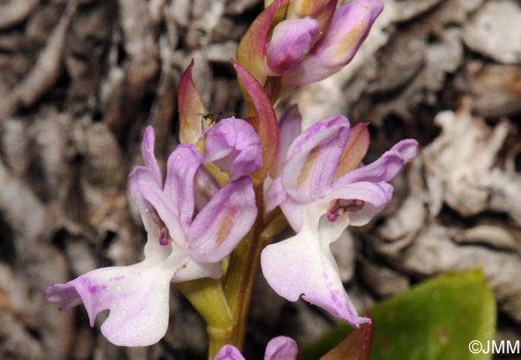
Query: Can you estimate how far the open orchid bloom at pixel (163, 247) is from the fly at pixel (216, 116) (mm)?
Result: 11 mm
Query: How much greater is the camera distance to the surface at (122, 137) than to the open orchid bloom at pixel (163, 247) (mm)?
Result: 36 mm
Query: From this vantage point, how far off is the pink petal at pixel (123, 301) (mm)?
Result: 73 mm
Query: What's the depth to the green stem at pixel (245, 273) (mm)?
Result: 78 mm
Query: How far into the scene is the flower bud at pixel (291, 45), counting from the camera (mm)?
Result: 74 mm
